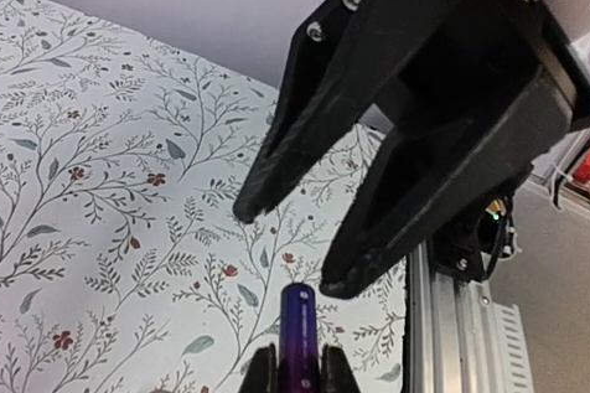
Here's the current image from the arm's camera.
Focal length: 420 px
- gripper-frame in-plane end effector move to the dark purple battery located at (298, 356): 0.0 cm to the left; 0.4 cm up
